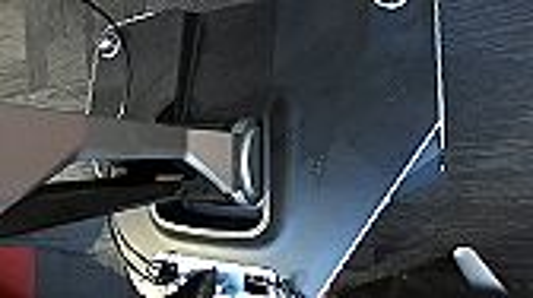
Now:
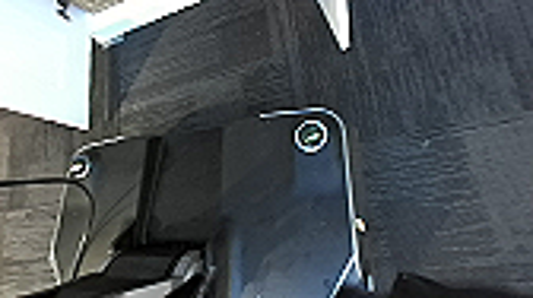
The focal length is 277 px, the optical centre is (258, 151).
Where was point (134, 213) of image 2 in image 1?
[173, 94]
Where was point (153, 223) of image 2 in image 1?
[194, 104]
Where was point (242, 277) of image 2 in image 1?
[301, 150]
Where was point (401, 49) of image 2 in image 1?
out of view
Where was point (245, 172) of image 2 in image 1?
[306, 39]
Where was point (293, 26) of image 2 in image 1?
out of view
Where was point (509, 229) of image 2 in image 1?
out of view
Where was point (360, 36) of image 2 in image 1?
out of view
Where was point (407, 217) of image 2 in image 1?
[469, 118]
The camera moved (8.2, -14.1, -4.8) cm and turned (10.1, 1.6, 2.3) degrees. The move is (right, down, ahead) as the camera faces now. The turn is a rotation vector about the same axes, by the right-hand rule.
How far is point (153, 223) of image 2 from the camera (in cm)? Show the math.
Same point in image 1: (194, 104)
Lens distortion: small
Without the rotation = (194, 104) rotated by (-10.1, -1.6, -2.3) degrees = (186, 156)
Shift in y = 156 - 223 = -67 px
Pixels from centre = 156 - 151 = 5 px
Depth = (focal length * move down - pixels from centre * move ahead) / shift = (277 * (-14.1) - 5 * (-4.8)) / (-67) = (-3905.7 - (-24)) / (-67) = -3881.7 / (-67) = 57.9 cm
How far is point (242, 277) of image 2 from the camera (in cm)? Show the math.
Same point in image 1: (301, 150)
Lens distortion: small
Without the rotation = (301, 150) rotated by (-10.1, -1.6, -2.3) degrees = (295, 198)
Shift in y = 198 - 277 = -79 px
Pixels from centre = 198 - 151 = 47 px
Depth = (focal length * move down - pixels from centre * move ahead) / shift = (277 * (-14.1) - 47 * (-4.8)) / (-79) = (-3905.7 - (-225.6)) / (-79) = -3680.1 / (-79) = 46.6 cm
